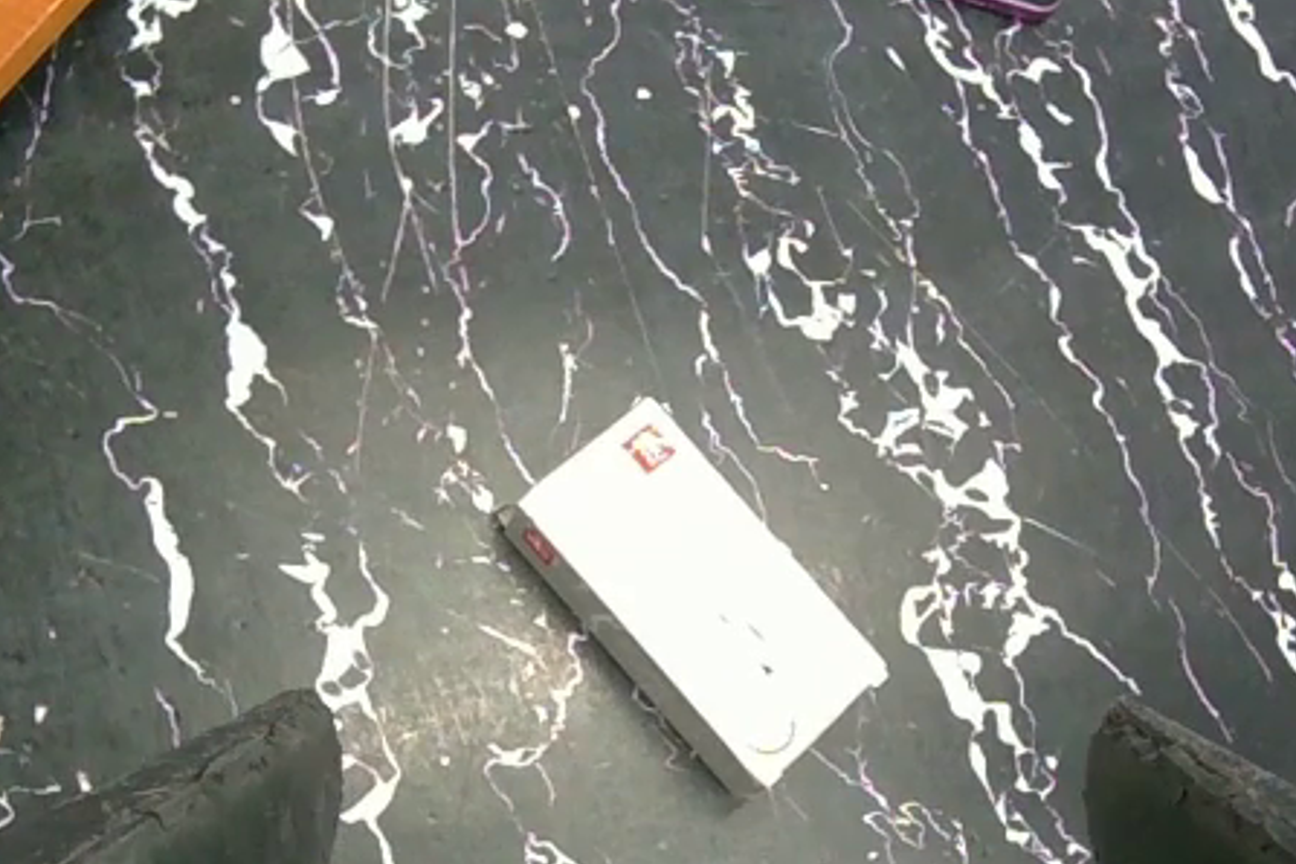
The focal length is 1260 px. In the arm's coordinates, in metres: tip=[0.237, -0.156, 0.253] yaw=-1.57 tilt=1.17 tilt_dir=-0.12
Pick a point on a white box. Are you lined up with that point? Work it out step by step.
White box: pixel (636, 529)
Spot straight below the gripper: (504, 851)
Error right in the image ≈ 0.030 m
Error up in the image ≈ 0.091 m
Image right, in the arm's axes = (cos(yaw), sin(yaw)) = (cos(-1.57), sin(-1.57)) = (0.001, -1.000)
Image up, in the arm's axes = (-sin(yaw), cos(yaw)) = (1.000, 0.001)
Move = error right · image right + error up · image up = 0.030 · (0.001, -1.000) + 0.091 · (1.000, 0.001) = (0.091, -0.030) m
Goal = tip + move = (0.237, -0.156) + (0.091, -0.030) = (0.328, -0.186) m
Distance to move = √(0.091² + (-0.030)²) = 0.096 m
Lined up (within 0.02 m)? 0.096 ≥ 0.02, so no
